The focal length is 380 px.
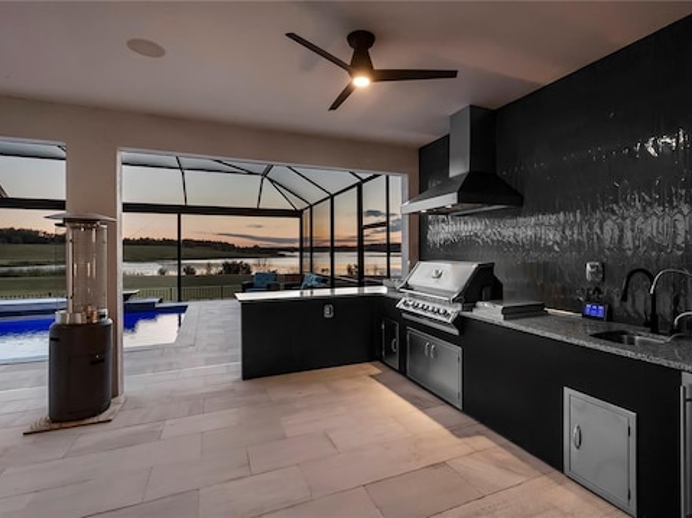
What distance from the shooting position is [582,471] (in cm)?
200

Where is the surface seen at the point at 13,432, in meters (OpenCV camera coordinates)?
(-2.44, 1.28, 2.98)

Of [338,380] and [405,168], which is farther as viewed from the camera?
[405,168]

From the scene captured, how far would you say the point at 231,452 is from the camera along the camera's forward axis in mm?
2559

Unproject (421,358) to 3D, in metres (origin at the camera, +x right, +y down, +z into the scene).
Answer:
(0.73, 0.96, 3.58)

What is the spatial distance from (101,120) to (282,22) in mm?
2354

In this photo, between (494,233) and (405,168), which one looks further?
(405,168)

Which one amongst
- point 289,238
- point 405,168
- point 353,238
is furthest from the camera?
point 289,238

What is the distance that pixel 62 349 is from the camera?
3.13 m

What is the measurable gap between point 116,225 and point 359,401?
2.79 metres

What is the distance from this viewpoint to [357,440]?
264 centimetres

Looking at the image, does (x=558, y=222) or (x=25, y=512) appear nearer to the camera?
(x=25, y=512)

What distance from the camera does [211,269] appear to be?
11.8m

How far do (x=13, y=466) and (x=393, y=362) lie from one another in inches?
119

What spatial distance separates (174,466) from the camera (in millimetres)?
2419

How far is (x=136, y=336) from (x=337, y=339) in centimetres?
434

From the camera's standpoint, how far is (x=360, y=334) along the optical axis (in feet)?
14.6

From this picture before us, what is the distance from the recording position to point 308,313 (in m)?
4.26

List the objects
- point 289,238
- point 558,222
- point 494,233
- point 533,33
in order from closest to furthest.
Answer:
point 533,33
point 558,222
point 494,233
point 289,238

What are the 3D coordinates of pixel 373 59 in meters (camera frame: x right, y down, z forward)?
(0.20, -1.40, 2.66)

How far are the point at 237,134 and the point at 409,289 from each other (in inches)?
96.6

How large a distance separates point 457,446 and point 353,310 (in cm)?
214

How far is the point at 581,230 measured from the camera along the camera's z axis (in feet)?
8.91
